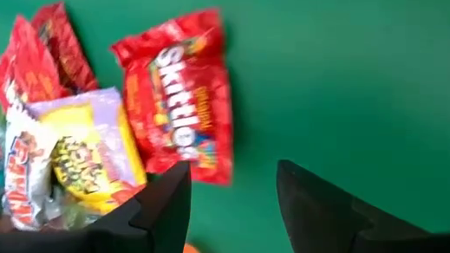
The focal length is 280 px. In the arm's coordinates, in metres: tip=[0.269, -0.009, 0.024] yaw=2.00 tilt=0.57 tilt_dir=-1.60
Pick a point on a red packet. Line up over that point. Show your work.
Red packet: at (178, 94)
Where the gripper would land: (264, 161)
Error right in the picture ≈ -0.042 m
Error up in the picture ≈ 0.031 m
Picture right, in the arm's axes = (cos(yaw), sin(yaw)) = (cos(2.00), sin(2.00)) = (-0.416, 0.909)
Picture up, in the arm's axes = (-sin(yaw), cos(yaw)) = (-0.909, -0.416)
Move = error right × picture right + error up × picture up = -0.042 × (-0.416, 0.909) + 0.031 × (-0.909, -0.416) = (-0.011, -0.051) m
New position = tip + move = (0.269, -0.009) + (-0.011, -0.051) = (0.258, -0.060) m
Distance to move = √((-0.011)² + (-0.051)²) = 0.052 m
Already lined up (within 0.02 m)? 0.052 ≥ 0.02, so no
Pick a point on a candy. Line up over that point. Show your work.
Candy: at (96, 164)
Where the gripper would land: (264, 161)
Error right in the picture ≈ -0.099 m
Error up in the picture ≈ -0.011 m
Picture right, in the arm's axes = (cos(yaw), sin(yaw)) = (cos(2.00), sin(2.00)) = (-0.416, 0.909)
Picture up, in the arm's axes = (-sin(yaw), cos(yaw)) = (-0.909, -0.416)
Move = error right × picture right + error up × picture up = -0.099 × (-0.416, 0.909) + (-0.011) × (-0.909, -0.416) = (0.051, -0.085) m
New position = tip + move = (0.269, -0.009) + (0.051, -0.085) = (0.320, -0.094) m
Distance to move = √(0.051² + (-0.085)²) = 0.099 m
Already lined up (within 0.02 m)? 0.099 ≥ 0.02, so no
